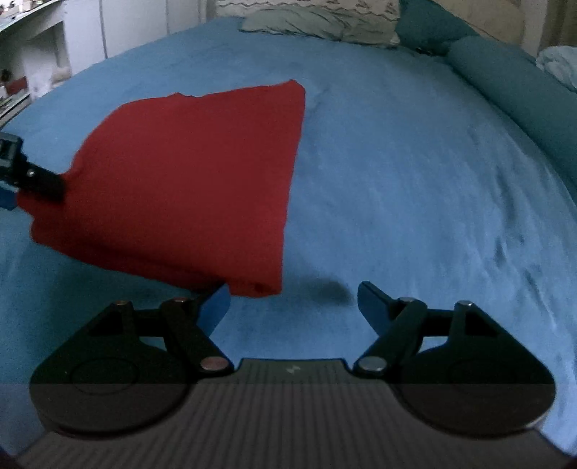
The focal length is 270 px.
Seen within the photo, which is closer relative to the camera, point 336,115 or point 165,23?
point 336,115

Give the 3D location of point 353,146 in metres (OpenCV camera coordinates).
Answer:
(0.066, -0.087, 0.269)

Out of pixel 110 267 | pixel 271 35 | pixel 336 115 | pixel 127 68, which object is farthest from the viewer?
pixel 271 35

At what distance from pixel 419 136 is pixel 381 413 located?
0.36 meters

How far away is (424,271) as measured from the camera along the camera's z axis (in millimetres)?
183

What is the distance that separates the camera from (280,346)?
0.15 m

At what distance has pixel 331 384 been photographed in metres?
0.05

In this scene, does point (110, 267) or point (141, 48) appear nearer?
point (110, 267)

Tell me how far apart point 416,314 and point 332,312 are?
85 mm

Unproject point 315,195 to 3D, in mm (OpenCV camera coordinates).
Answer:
(19, -27, 212)

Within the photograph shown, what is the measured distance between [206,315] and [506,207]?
0.32 meters

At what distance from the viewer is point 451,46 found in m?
0.82

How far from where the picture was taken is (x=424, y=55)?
90.9cm

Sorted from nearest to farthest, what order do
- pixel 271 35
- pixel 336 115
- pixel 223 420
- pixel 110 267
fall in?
pixel 223 420, pixel 110 267, pixel 336 115, pixel 271 35

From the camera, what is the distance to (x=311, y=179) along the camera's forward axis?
0.22 metres

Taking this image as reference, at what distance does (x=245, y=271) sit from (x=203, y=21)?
161.0 centimetres

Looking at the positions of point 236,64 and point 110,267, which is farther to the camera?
point 236,64

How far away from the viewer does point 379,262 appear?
0.18 metres

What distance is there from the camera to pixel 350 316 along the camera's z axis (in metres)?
0.16

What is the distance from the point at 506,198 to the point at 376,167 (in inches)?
7.20

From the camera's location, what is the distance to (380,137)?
294 mm

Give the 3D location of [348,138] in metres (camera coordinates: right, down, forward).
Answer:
(0.062, -0.100, 0.279)

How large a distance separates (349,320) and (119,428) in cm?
14.6
